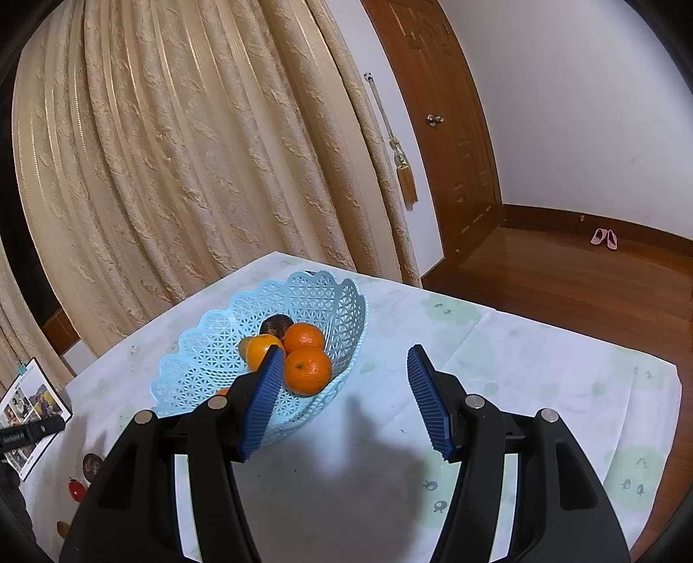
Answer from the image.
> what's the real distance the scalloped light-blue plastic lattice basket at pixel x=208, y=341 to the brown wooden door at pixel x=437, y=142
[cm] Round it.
156 centimeters.
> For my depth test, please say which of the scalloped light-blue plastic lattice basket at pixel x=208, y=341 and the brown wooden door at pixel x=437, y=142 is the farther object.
The brown wooden door.
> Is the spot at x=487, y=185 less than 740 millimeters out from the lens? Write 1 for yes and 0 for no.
0
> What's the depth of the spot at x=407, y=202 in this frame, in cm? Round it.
122 centimeters.
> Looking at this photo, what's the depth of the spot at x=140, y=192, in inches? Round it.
23 inches.
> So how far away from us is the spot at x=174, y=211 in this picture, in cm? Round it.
64 centimeters.
